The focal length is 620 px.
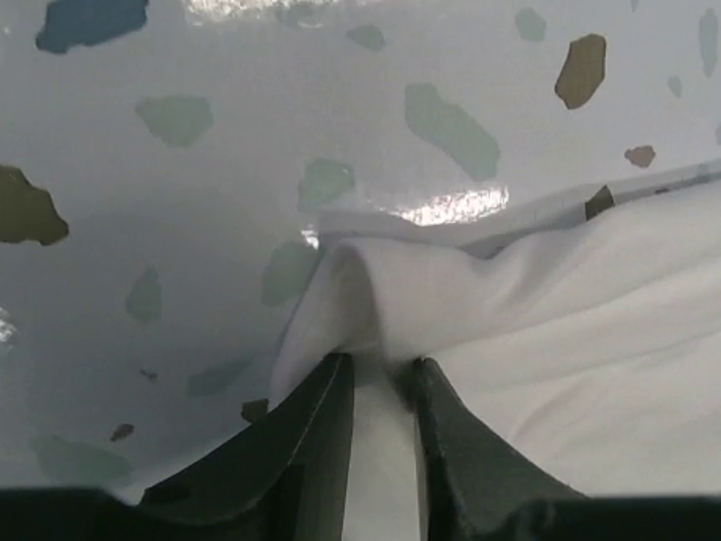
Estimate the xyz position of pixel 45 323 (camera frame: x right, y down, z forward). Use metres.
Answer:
(-0.062, 0.010, 0.127)

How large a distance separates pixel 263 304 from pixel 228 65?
5.2cm

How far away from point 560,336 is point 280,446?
10.4 centimetres

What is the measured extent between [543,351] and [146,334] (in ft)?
0.337

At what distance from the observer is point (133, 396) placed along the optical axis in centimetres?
13.8

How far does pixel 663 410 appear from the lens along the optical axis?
0.198 m

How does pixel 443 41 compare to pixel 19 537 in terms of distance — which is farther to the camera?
pixel 443 41

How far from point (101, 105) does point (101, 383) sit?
5.8 centimetres

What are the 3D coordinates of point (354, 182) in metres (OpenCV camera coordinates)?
(-0.001, -0.020, 0.140)

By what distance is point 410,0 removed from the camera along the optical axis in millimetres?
130

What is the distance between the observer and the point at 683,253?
0.577 feet

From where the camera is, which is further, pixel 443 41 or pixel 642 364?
pixel 642 364

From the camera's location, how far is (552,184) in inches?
6.25

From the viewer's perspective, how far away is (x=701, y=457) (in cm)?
21.6

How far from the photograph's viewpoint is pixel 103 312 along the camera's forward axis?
13.0 centimetres

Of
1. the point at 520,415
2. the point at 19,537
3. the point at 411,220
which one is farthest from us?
the point at 520,415

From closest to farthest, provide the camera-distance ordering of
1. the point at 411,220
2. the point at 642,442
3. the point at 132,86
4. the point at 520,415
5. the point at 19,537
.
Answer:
the point at 19,537, the point at 132,86, the point at 411,220, the point at 520,415, the point at 642,442

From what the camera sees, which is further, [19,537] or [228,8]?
[228,8]

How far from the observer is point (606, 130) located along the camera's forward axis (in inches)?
6.27

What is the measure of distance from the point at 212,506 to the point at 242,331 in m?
0.075

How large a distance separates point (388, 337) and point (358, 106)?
0.055 meters

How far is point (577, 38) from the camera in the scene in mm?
147

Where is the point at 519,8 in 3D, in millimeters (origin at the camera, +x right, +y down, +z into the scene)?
(37, -61, 139)
